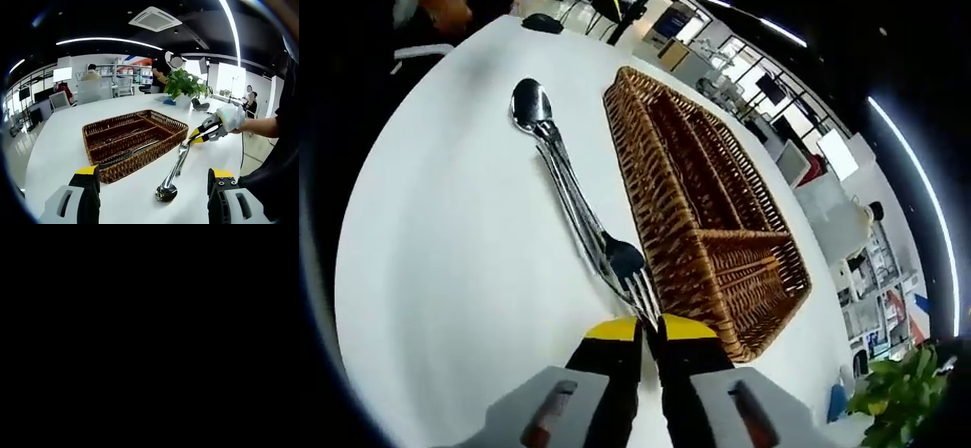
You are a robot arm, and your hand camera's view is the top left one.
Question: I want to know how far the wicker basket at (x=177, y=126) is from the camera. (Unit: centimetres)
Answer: 41.4

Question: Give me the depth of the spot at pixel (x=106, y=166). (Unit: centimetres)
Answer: 21.7

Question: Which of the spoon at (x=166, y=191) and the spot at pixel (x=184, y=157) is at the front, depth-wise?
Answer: spoon at (x=166, y=191)

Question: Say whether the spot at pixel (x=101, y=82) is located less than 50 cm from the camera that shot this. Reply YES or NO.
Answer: NO

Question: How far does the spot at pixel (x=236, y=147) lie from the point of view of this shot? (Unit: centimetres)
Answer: 31.5

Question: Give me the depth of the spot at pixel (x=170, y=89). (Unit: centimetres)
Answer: 78.0

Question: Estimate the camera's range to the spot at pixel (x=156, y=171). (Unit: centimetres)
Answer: 22.9

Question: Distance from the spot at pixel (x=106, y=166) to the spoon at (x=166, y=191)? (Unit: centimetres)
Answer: 16.4

